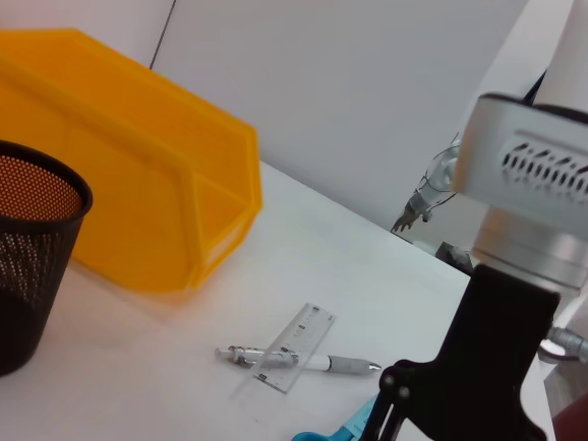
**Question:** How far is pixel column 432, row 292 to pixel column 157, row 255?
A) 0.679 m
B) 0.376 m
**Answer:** B

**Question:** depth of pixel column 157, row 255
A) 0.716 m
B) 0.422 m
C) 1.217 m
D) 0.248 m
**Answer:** B

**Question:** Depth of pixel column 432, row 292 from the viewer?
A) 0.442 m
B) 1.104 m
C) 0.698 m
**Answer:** C

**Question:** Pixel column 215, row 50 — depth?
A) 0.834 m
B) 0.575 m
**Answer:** A

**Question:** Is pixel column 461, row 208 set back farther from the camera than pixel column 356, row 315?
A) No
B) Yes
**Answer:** B

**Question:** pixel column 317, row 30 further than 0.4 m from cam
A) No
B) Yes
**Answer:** B

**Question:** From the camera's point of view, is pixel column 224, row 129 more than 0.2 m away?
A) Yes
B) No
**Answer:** A

